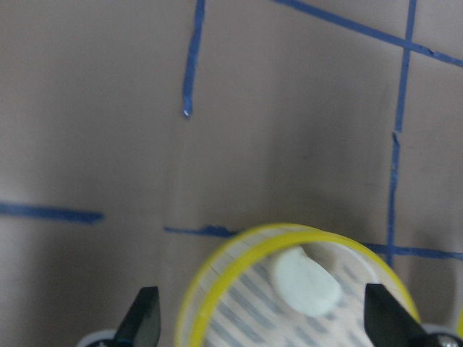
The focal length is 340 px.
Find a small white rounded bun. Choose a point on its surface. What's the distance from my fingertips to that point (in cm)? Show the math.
Where the fingertips would meet: at (259, 295), depth ≈ 16.0 cm
Small white rounded bun: at (299, 281), depth ≈ 25.7 cm
Ahead = object depth - fingertip depth = 25.7 - 16.0 = 9.7 cm
Right of the fingertips ≈ 3.8 cm
Down from the fingertips ≈ 2.5 cm
Total distance = √(ahead² + right² + down²) = √(9.7² + 3.8² + 2.5²) = 10.7 cm
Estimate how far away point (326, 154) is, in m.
0.358
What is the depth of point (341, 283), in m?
0.274
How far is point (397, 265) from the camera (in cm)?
38.1
